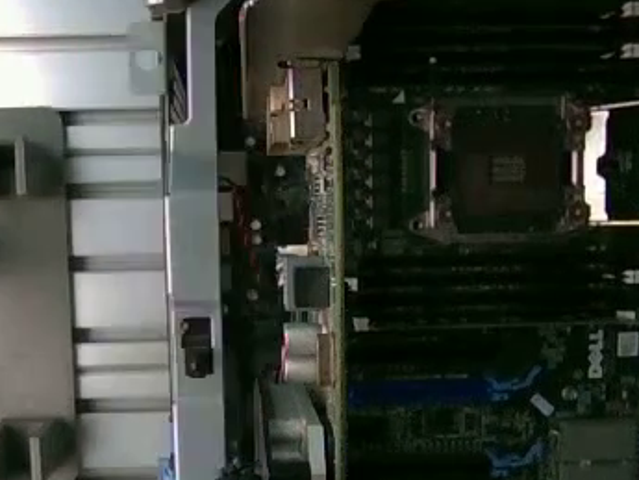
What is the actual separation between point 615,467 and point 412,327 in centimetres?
13.7

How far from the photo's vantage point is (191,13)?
24.4 centimetres

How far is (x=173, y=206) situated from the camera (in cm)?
22.9

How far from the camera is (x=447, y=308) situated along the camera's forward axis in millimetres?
390

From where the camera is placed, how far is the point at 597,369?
402 millimetres

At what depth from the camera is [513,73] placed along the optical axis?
0.394m

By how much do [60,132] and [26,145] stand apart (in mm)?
33

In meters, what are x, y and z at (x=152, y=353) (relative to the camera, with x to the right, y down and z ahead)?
(-0.092, 0.062, 0.392)

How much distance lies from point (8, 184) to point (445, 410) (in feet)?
0.853

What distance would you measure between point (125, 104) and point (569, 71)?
23.5cm

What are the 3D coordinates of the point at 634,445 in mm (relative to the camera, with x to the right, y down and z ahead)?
(169, 111, 400)

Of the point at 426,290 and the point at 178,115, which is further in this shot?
the point at 426,290

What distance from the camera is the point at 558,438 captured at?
1.311 ft

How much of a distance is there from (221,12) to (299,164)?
0.139 m

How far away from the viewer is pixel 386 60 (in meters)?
0.386

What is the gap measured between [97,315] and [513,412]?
23.2 centimetres

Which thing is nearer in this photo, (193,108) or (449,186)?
(193,108)

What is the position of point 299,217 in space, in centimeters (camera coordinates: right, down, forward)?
(-1.1, -1.1, 38.1)

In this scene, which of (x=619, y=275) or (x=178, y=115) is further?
(x=619, y=275)

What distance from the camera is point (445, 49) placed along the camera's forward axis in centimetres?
39.0

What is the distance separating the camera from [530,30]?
1.292 ft
